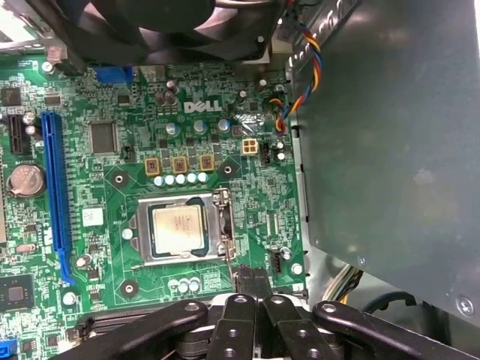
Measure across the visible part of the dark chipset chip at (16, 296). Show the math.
Real span ≈ 2.2 cm
Edge pixels: (15, 276), (17, 309)
Span in the image = sqrt((17 - 15)^2 + (309 - 276)^2) = 33 px
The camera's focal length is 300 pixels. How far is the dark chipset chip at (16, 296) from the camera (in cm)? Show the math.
Distance from the camera = focal length * real span / span in the image = 300 * 2.2 / 33 = 20.0 cm
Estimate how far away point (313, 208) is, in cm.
21.8
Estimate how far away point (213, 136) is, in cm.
21.3
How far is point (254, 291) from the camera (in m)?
0.135
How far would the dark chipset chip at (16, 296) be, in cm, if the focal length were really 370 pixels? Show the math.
Distance from the camera = focal length * real span / span in the image = 370 * 2.2 / 33 = 24.7 cm
